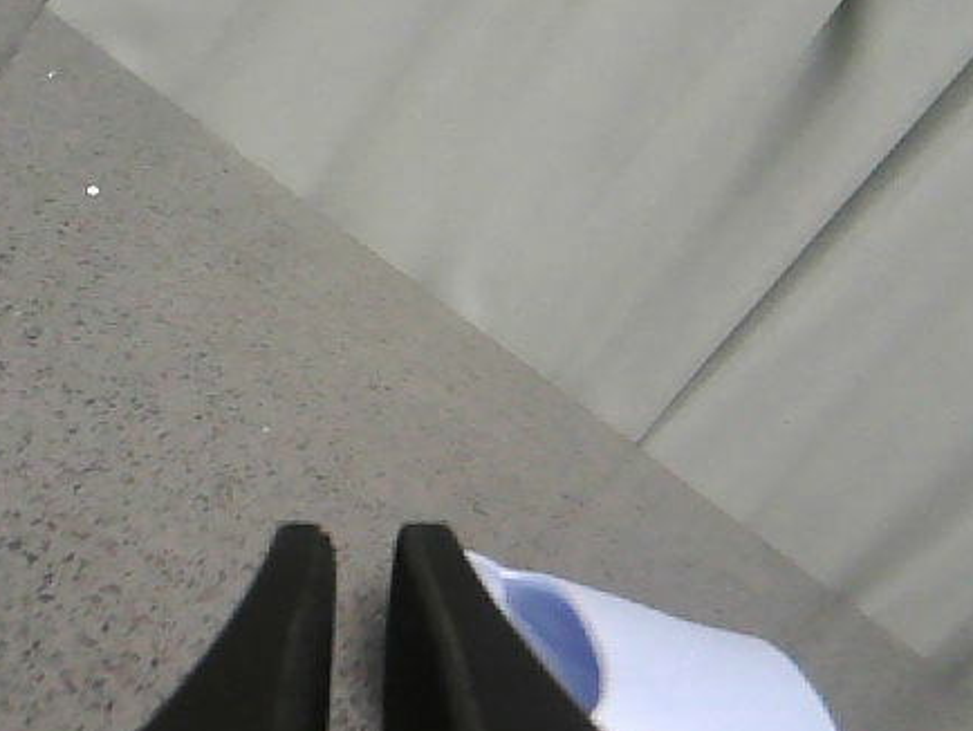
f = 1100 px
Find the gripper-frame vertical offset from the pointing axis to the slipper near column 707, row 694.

down by 5.3 inches

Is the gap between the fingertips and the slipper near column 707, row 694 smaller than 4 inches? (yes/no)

no

